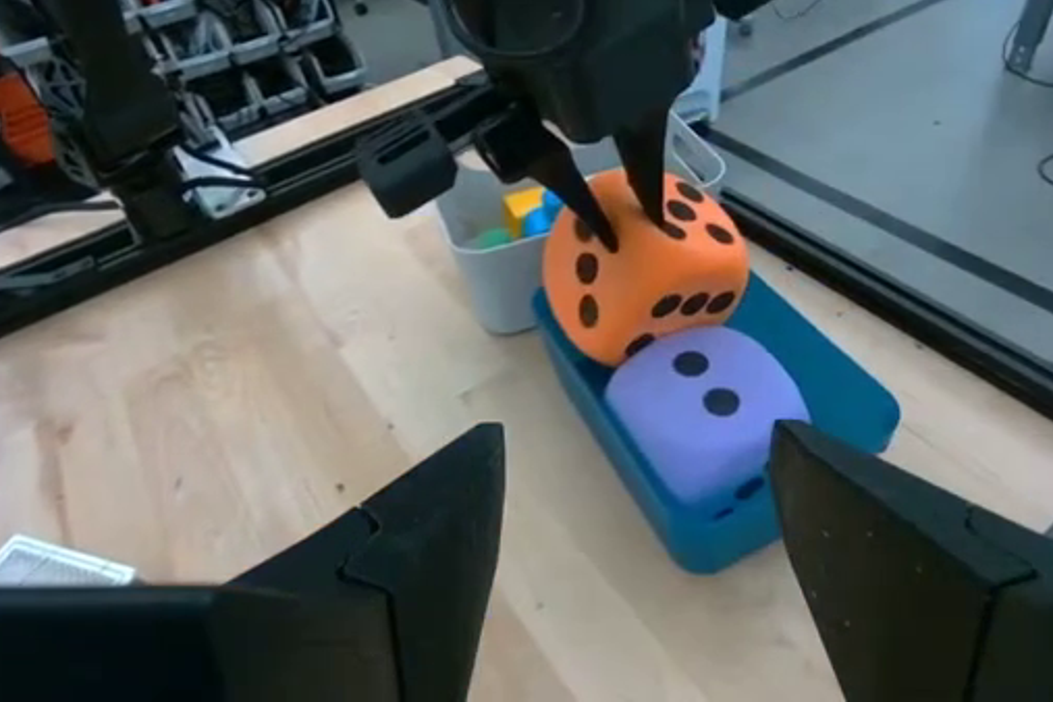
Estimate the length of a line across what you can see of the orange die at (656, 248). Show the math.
Real size ≈ 9.9 cm
Endpoints: (546, 294), (729, 219)
Size in the image = √((729 - 546)² + (294 - 219)²) = 198 px
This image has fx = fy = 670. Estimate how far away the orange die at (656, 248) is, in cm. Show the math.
Distance = focal length × real size / size in the image = 670 × 9.9 / 198 = 33.5 cm
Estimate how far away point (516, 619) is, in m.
0.329
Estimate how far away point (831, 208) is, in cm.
191.3
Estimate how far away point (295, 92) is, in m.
2.109
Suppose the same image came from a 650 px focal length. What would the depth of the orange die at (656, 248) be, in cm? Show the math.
Distance = focal length × real size / size in the image = 650 × 9.9 / 198 = 32.5 cm
